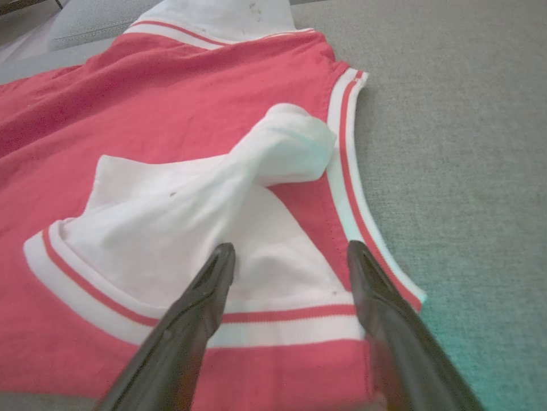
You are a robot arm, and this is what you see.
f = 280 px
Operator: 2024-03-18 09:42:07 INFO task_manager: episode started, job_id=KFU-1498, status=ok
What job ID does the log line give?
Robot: KFU-1498
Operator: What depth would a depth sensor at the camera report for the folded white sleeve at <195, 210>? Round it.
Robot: 11 centimeters
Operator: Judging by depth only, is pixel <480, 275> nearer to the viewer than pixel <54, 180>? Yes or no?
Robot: yes
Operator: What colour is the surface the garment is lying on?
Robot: Mostly grey
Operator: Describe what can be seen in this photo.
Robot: A red and white garment with striped trim is spread out on a grey fabric surface. A white section of it is folded and bunched on top of the red part. Two dark gripper fingers reach in from the bottom of the photo.
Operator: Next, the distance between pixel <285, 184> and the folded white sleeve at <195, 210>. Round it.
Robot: 5 centimeters
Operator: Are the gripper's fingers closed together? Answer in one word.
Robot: No
